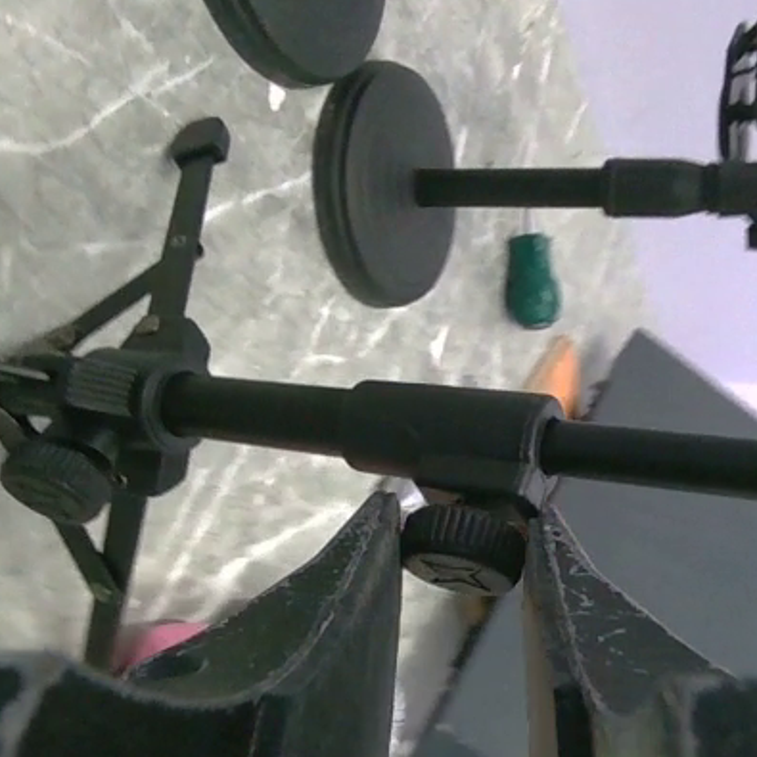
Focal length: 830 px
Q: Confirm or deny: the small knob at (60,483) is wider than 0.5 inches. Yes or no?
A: Yes
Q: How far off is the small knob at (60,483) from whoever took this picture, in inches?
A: 7.0
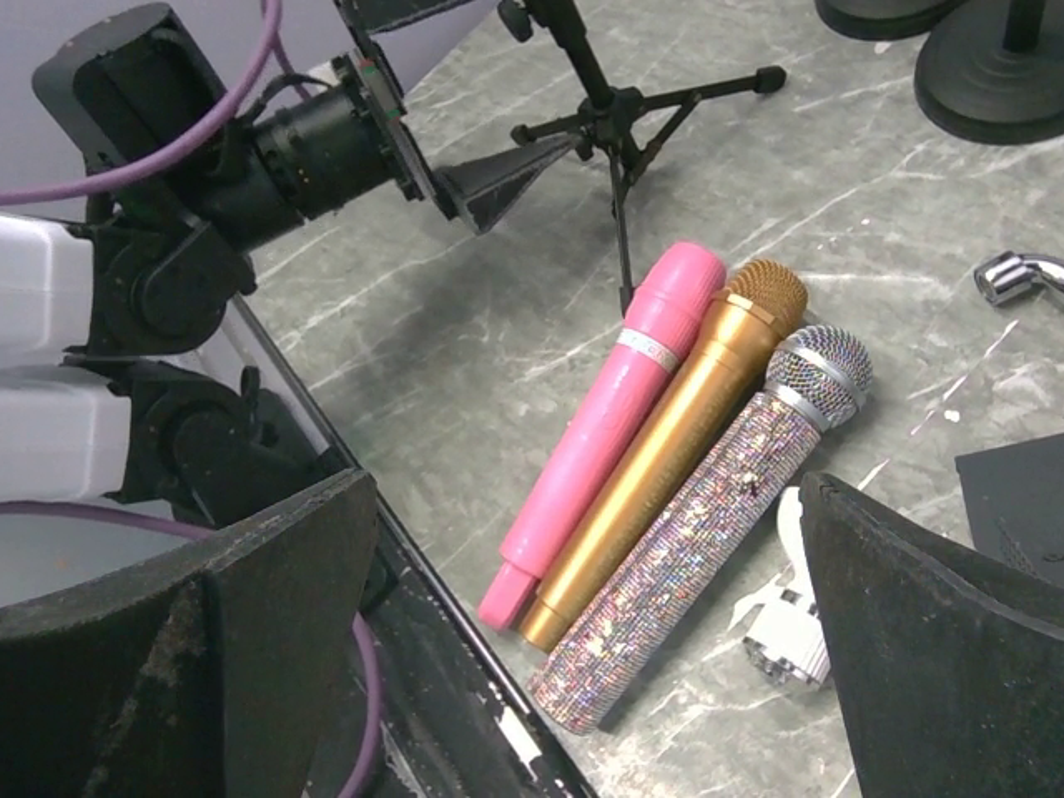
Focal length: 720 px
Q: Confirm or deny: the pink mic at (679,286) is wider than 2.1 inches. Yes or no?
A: No
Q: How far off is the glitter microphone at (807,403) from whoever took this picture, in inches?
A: 13.6
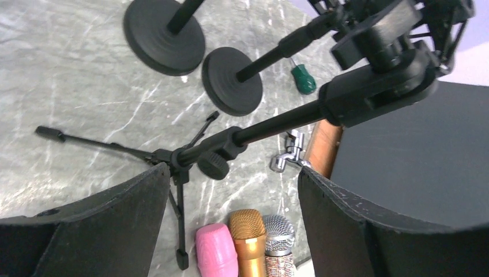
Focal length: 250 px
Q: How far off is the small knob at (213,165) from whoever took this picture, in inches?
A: 6.3
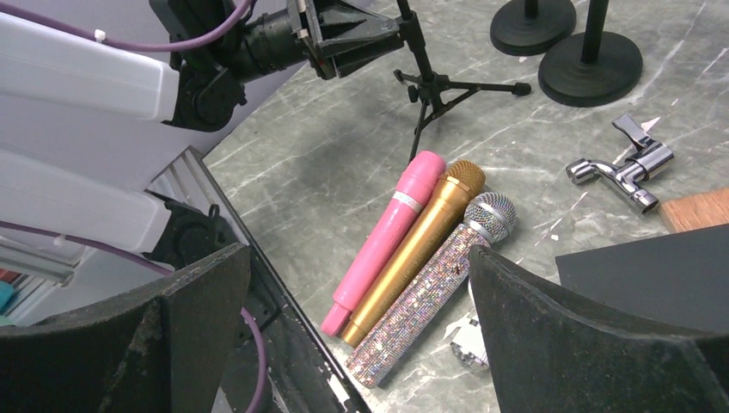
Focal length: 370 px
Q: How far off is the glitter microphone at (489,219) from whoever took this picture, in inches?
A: 14.5
